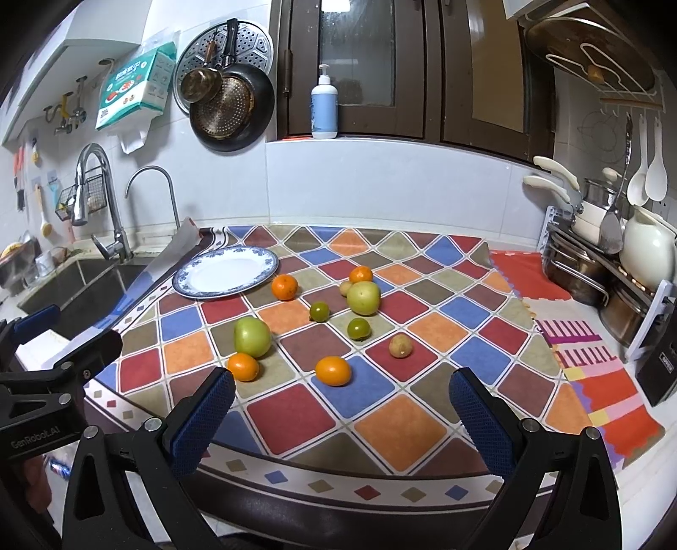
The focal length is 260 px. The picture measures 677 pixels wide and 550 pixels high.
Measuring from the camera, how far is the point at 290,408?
0.241 m

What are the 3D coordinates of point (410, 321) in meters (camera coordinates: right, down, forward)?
(0.098, 0.043, 0.366)

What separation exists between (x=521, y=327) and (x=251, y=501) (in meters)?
0.426

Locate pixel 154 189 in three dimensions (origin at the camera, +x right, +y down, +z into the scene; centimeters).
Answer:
(-55.6, -30.2, 58.3)

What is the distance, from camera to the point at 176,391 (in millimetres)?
240

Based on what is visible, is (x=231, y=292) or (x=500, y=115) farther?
(x=500, y=115)

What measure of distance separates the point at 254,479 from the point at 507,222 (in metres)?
0.709

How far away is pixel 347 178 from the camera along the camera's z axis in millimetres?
550

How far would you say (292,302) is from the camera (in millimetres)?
404

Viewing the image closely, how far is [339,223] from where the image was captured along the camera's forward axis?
0.604 meters

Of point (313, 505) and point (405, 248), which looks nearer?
point (313, 505)

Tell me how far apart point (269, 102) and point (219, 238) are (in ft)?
1.193

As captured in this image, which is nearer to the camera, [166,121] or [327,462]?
[327,462]

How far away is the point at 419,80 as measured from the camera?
17.89 inches

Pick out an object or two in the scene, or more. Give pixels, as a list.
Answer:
- white jug (648, 250)

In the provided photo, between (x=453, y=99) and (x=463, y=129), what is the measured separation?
0.081 metres

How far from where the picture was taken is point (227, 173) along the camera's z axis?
0.557 meters

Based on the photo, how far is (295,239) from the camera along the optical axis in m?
0.597
